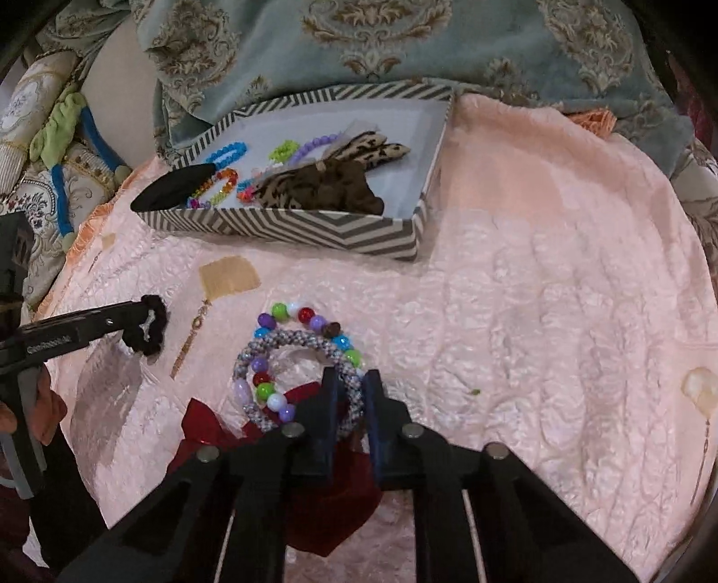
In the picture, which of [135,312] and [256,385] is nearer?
[256,385]

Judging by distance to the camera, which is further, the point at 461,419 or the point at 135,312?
the point at 135,312

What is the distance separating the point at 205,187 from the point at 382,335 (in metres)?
0.28

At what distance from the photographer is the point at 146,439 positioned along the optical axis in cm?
12.7

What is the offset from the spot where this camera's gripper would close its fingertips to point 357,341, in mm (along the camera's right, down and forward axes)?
(4, -19, 8)

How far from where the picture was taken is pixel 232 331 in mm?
160

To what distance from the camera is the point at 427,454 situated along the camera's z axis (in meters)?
0.07

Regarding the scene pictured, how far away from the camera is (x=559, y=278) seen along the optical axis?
0.407 ft

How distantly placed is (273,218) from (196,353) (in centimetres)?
10.1

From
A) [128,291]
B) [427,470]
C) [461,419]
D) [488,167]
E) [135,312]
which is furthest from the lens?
[128,291]

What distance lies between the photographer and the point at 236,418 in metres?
0.13

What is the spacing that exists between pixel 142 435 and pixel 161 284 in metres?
0.14

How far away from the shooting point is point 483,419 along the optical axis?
0.10 meters

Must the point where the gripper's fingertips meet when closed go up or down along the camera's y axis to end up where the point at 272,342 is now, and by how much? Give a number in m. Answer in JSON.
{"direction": "up", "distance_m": 0.019}

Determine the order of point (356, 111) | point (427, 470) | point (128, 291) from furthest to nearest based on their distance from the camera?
point (356, 111) > point (128, 291) > point (427, 470)

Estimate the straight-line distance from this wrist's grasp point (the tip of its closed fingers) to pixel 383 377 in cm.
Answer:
1.7

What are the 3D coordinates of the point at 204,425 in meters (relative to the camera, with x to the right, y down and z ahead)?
(-0.069, 0.058, 0.111)

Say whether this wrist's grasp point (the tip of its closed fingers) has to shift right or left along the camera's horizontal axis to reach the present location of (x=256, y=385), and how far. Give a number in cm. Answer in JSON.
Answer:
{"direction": "left", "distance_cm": 4.6}

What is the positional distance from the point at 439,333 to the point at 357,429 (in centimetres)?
6.0

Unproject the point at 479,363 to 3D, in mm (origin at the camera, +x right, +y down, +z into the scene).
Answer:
(62, 26, 115)

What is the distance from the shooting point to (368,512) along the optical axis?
0.08 m

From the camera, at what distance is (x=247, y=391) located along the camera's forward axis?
0.391 feet

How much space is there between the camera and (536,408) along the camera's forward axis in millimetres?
95

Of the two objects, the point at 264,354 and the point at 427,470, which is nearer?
the point at 427,470

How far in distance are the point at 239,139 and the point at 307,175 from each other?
0.23m

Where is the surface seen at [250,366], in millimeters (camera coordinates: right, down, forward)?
(-50, 32, 135)

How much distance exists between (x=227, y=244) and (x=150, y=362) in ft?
0.38
